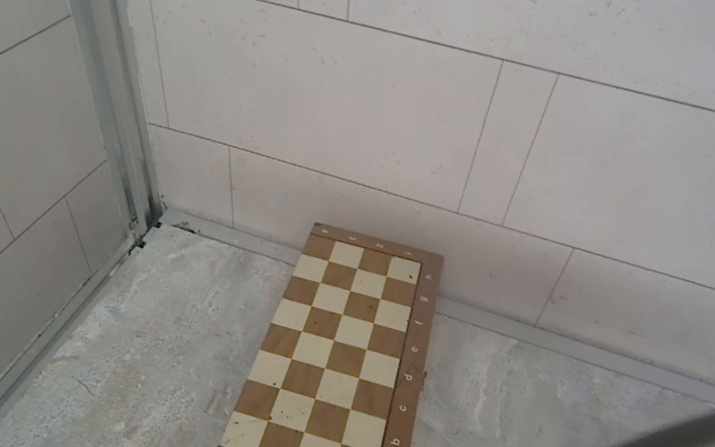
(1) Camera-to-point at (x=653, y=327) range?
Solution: 19 inches
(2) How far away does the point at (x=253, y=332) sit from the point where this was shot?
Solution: 17 inches
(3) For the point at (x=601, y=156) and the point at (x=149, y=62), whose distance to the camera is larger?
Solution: the point at (x=149, y=62)
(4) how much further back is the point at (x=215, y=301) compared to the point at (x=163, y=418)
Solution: 3 inches
